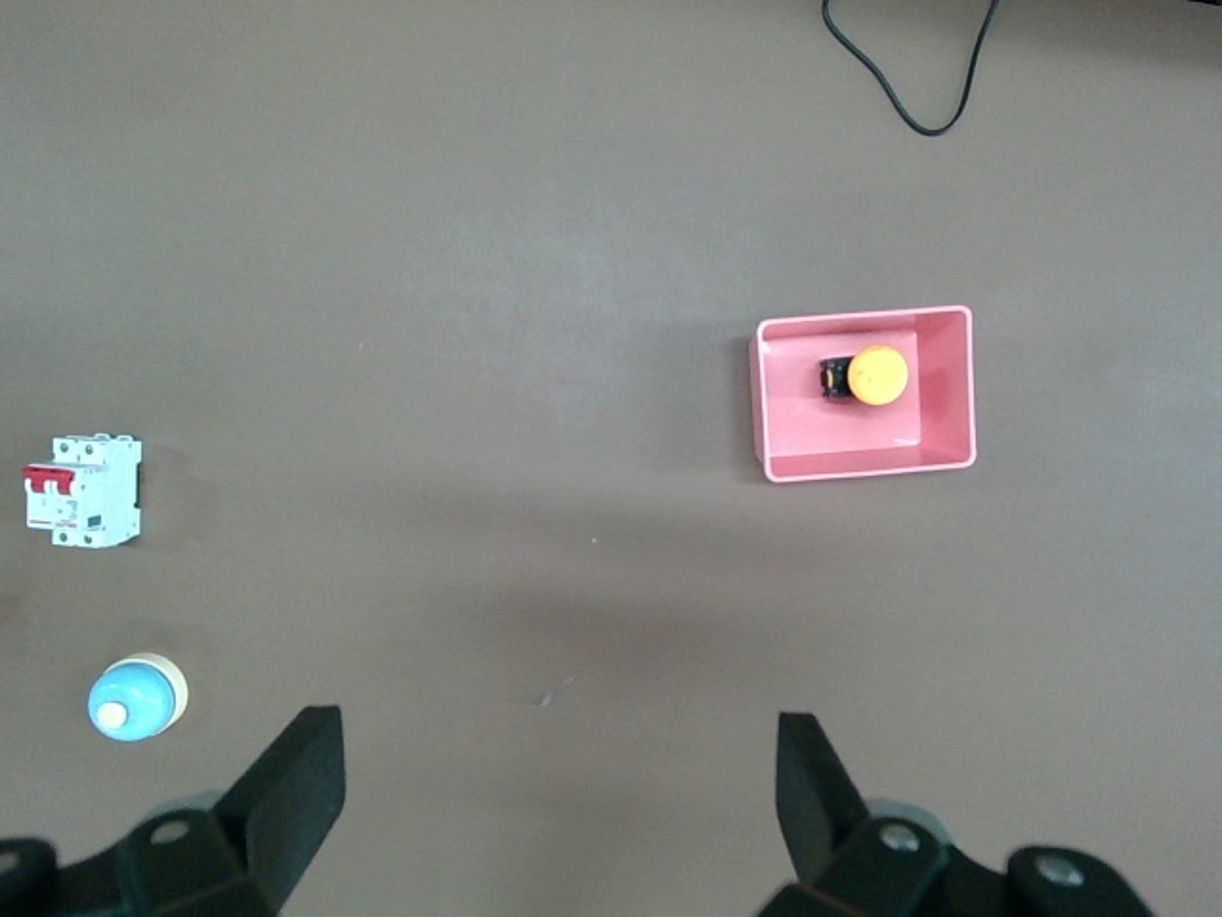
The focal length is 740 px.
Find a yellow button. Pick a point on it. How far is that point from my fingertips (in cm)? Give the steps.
Where the fingertips would meet: at (567, 730), depth ≈ 16.4 cm
Yellow button: at (881, 367), depth ≈ 47.9 cm
Forward = object depth - fingertip depth = 47.9 - 16.4 = 31.5 cm
Right of the fingertips ≈ 18.3 cm
Down from the fingertips ≈ -12.1 cm
Total distance = √(forward² + right² + down²) = √(31.5² + 18.3² + (-12.1)²) = 38.4 cm
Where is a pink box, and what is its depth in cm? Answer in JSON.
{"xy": [812, 438], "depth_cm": 56.4}
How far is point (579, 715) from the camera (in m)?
0.587
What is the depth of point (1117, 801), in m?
0.600
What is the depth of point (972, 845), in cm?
60.2
